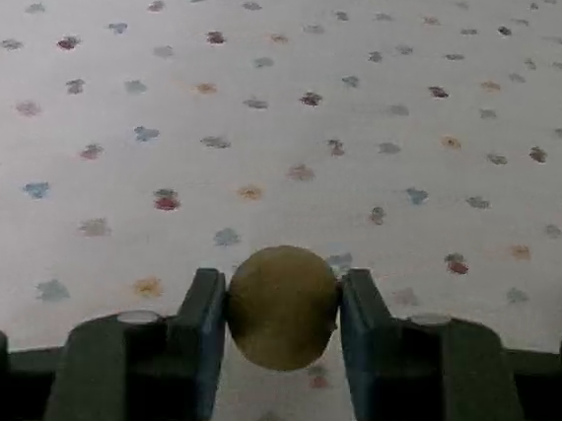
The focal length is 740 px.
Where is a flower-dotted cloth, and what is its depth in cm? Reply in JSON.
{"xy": [172, 66], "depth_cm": 25.6}
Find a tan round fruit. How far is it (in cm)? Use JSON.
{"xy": [281, 311], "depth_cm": 14.2}
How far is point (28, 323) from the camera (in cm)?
16.6
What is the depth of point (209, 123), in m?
0.238
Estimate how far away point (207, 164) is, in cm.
22.4
